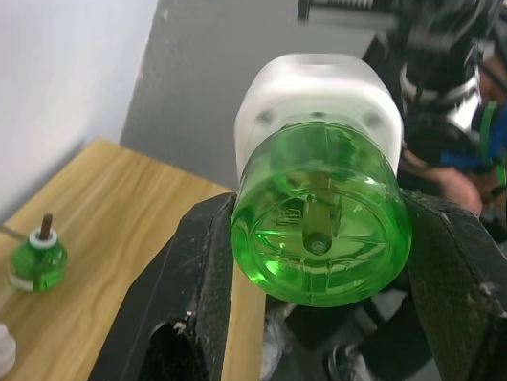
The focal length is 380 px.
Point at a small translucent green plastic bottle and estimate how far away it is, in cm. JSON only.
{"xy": [320, 229], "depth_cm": 8.7}
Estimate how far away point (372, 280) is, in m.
0.090
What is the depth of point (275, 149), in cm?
9.8
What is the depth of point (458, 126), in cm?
28.0
